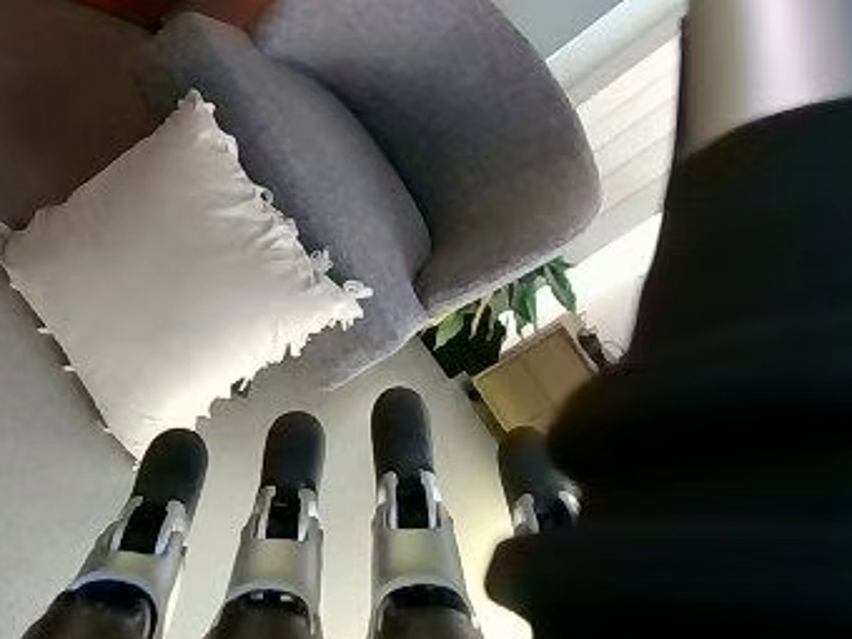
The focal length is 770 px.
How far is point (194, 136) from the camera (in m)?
1.13
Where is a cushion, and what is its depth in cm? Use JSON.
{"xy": [169, 279], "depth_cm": 108.7}
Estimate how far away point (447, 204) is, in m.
1.69
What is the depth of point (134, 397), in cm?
111.2
